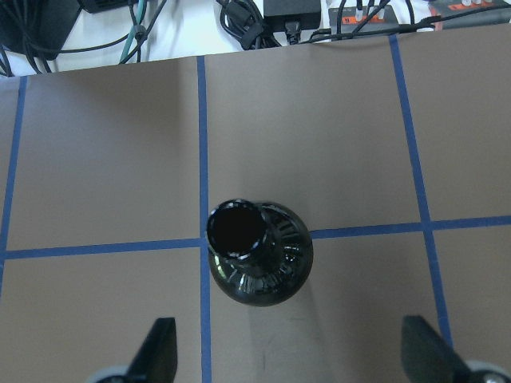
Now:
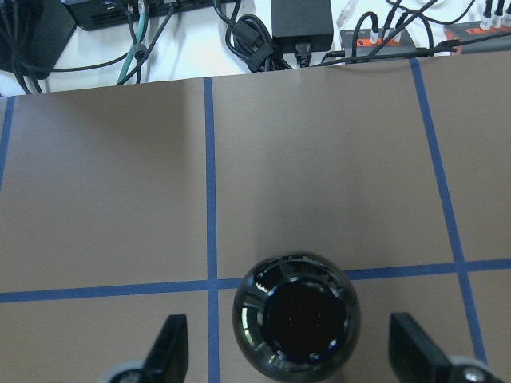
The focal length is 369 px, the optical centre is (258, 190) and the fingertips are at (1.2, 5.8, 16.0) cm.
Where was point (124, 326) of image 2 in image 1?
[128, 278]
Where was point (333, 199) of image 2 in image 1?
[313, 166]
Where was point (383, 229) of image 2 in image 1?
[357, 192]
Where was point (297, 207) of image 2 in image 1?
[280, 173]
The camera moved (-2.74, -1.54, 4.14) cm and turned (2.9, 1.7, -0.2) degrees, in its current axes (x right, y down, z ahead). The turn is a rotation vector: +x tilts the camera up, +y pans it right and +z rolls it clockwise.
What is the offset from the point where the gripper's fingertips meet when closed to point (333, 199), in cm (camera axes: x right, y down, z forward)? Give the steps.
Match in image 1: (313, 166)
Lens distortion: small
Corrected for the turn = (313, 166) rotated by (-2.9, -1.7, 0.2) degrees = (302, 185)
Disparity in x = 302 − 333 = -31 px
Pixels from centre = 302 − 258 = 44 px
Depth = (focal length × move right − pixels from centre × move ahead) / disparity = (369 × (-2.74) − 44 × 4.14) / (-31) = (-1011.06 − 182.16) / (-31) = -1193.22 / (-31) = 38.5 cm
Right of the camera = (x − centre x) × depth / focal length = (333 − 258) × 38.5 / 369 = 7.8 cm
Down from the camera = (y − centre y) × depth / focal length = (199 − 190) × 38.5 / 369 = 0.9 cm
From the fingertips = (right, down, depth) − fingertips = (7.8, 0.9, 38.5) − (1.2, 5.8, 16.0) = (6.6, -4.9, 22.5) cm
Is that point where the fingertips would close? no
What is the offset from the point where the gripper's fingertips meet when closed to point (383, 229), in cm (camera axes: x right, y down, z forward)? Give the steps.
Match in image 1: (357, 192)
Lens distortion: small
Corrected for the turn = (357, 192) rotated by (-2.9, -1.7, 0.2) degrees = (345, 211)
Disparity in x = 345 − 383 = -38 px
Pixels from centre = 345 − 258 = 87 px
Depth = (focal length × move right − pixels from centre × move ahead) / disparity = (369 × (-2.74) − 87 × 4.14) / (-38) = (-1011.06 − 360.18) / (-38) = -1371.24 / (-38) = 36.1 cm
Right of the camera = (x − centre x) × depth / focal length = (383 − 258) × 36.1 / 369 = 12.2 cm
Down from the camera = (y − centre y) × depth / focal length = (229 − 190) × 36.1 / 369 = 3.8 cm
From the fingertips = (right, down, depth) − fingertips = (12.2, 3.8, 36.1) − (1.2, 5.8, 16.0) = (11.0, -2.0, 20.1) cm
Is that point where the fingertips would close? no
